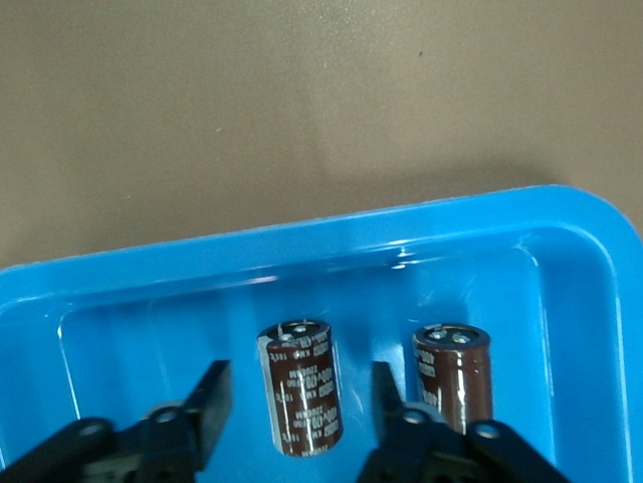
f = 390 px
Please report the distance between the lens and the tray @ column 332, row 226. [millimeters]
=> Looks like 137 mm.
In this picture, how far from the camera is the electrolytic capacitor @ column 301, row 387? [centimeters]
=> 14.5 cm from the camera.
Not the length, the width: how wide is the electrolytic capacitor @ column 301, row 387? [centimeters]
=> I'd put it at 2.8 cm.
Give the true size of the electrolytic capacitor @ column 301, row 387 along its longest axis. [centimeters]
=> About 5.3 cm.
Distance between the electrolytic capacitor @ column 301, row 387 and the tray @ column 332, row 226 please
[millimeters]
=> ~61 mm
